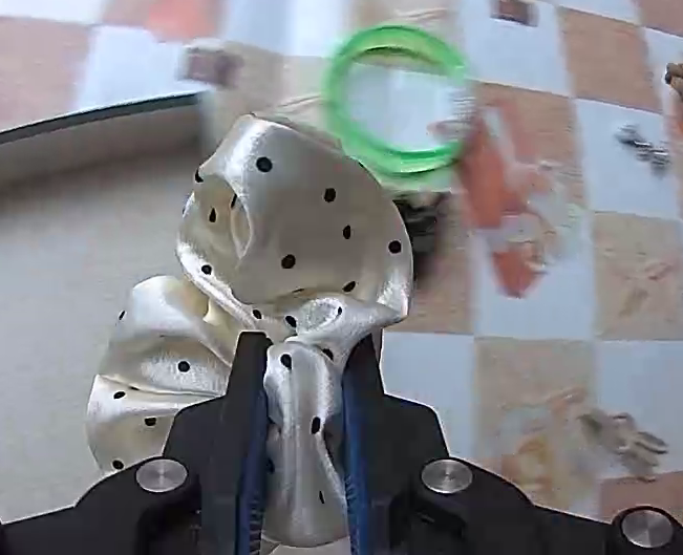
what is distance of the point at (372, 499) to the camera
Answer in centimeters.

7.9 centimeters.

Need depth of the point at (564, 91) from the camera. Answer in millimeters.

329 millimeters.

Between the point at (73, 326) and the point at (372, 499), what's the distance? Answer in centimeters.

19.8 centimeters.

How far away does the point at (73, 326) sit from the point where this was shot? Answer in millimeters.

243 millimeters.

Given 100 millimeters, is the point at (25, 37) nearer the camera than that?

No.

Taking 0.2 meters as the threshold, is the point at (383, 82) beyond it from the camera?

Yes.

